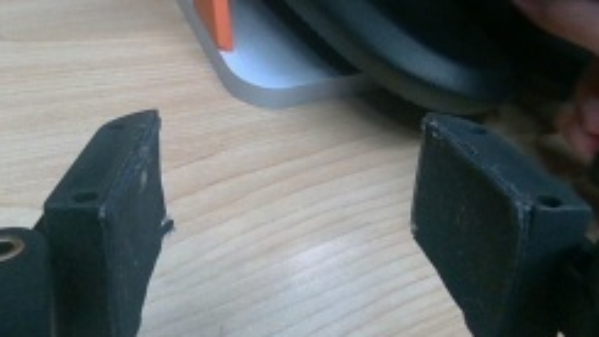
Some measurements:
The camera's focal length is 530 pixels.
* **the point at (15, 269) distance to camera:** 2.4 inches
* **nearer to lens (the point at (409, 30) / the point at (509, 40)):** the point at (409, 30)
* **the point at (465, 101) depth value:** 8.4 inches
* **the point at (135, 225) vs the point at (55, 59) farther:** the point at (55, 59)
